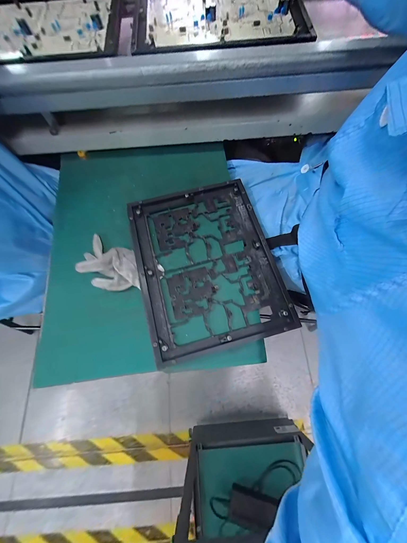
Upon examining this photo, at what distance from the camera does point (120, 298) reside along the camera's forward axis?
1.321 feet

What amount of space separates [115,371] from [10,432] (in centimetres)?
96.7

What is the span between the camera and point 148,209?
45.4 centimetres

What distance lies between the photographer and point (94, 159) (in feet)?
1.695

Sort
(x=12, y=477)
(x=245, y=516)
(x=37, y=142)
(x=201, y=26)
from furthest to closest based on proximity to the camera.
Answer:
(x=12, y=477), (x=245, y=516), (x=37, y=142), (x=201, y=26)

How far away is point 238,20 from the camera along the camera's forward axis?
1.364ft

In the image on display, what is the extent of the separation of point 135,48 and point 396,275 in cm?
53.9

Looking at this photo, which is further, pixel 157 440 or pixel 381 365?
pixel 157 440

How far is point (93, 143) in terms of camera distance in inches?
19.39

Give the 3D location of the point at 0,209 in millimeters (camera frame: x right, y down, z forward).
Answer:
(-407, -124, 410)

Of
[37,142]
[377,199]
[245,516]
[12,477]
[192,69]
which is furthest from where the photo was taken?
[12,477]

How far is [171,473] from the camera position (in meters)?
0.805

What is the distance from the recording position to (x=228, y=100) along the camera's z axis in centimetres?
41.8

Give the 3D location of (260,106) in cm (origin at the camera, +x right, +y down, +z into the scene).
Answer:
(12.2, -35.5, 43.9)

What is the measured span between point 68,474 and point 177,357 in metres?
0.950

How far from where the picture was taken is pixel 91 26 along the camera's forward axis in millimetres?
413

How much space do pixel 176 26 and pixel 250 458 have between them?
3.785 feet

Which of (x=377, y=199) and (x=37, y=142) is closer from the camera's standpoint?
(x=377, y=199)

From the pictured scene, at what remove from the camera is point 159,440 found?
0.844m

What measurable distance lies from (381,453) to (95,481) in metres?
1.101

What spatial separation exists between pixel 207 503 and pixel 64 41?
3.978ft

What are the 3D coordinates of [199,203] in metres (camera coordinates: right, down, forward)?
(-0.008, -0.154, 0.466)

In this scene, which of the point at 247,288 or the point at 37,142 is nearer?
the point at 247,288
